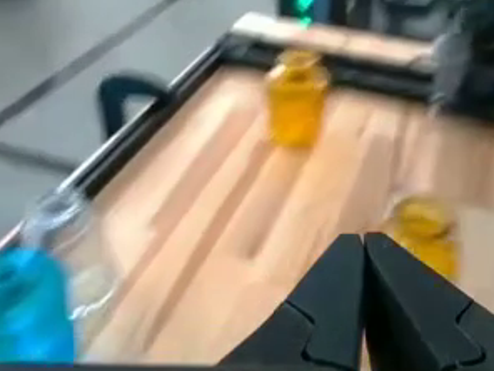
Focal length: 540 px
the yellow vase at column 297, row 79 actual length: 10.9 cm
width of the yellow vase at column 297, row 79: 6.5 cm
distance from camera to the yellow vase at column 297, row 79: 60.9 cm
